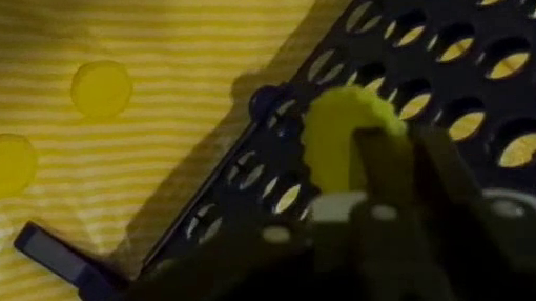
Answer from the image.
I'm curious how wide the yellow disc at (102, 84) is. (in cm) Digits only.
Answer:
3.2
Depth of the yellow disc at (102, 84) from the viewer, in cm? Digits only.
Answer:
40.8
